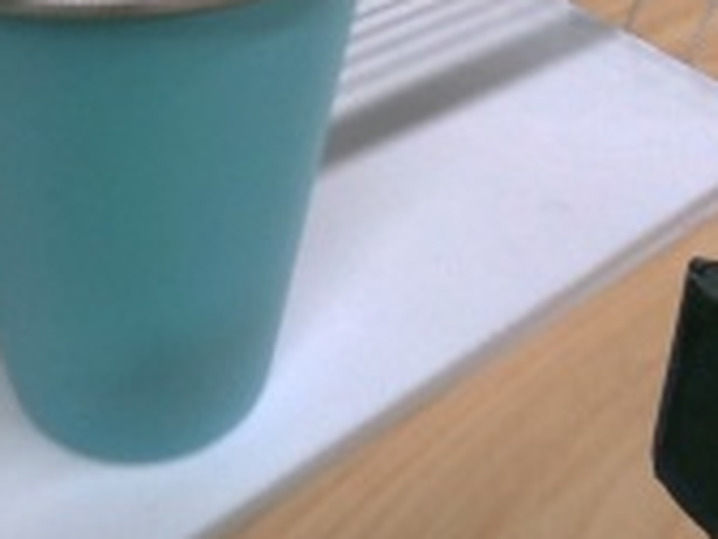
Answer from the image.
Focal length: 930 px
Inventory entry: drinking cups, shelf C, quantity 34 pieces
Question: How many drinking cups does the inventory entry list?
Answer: The entry lists 34 pieces.

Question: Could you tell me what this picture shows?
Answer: A teal cup with a metallic rim stands on a white surface with ridges at the far end, next to light wood, with a dark object at the right edge.

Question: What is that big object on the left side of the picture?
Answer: It is a teal tapered cup with a metallic rim.

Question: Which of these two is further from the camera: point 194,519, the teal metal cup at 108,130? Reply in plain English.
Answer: Point 194,519 is farther.

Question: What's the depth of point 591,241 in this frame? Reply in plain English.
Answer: Approximately 28.5 centimetres.

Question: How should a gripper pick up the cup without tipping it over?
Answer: Close gently around its sides and lift it straight up, keeping it upright in case there is something inside.

